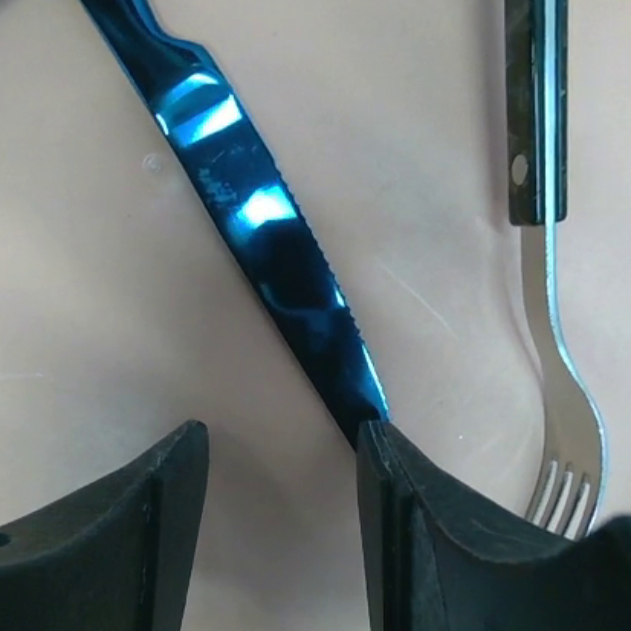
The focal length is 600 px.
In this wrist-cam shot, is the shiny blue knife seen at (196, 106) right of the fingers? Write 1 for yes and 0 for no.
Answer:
0
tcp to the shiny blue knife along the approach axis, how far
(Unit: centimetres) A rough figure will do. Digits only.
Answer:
5
